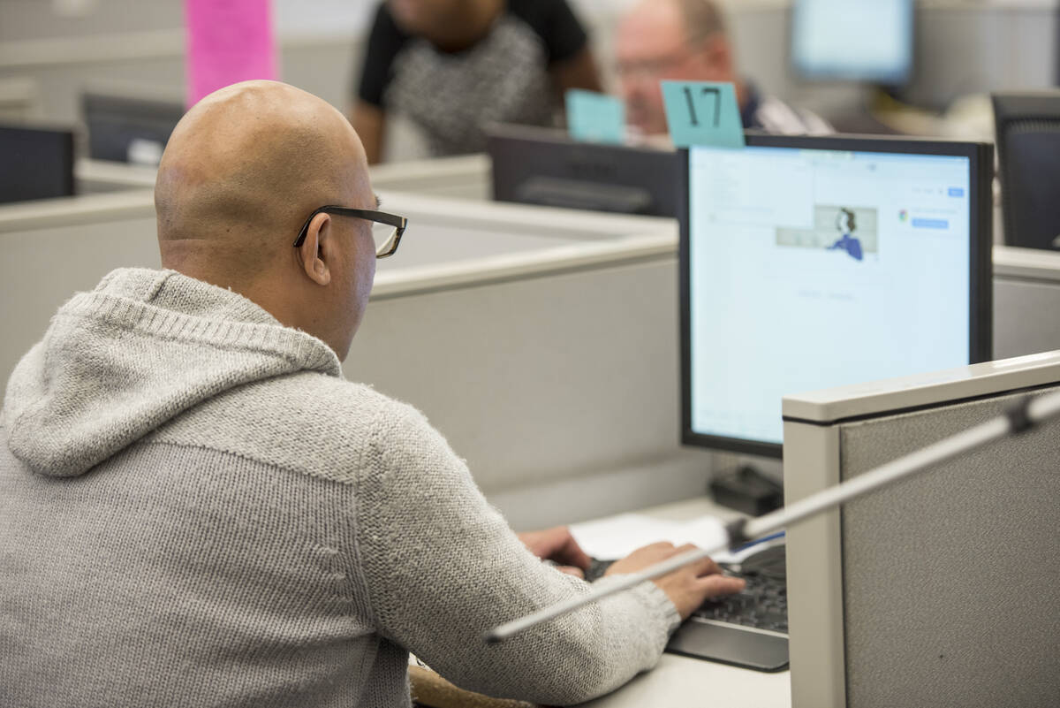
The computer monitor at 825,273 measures 36 cm across.
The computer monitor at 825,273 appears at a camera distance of 208 cm.
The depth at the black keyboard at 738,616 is 197 cm.
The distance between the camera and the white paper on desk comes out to 223 cm.
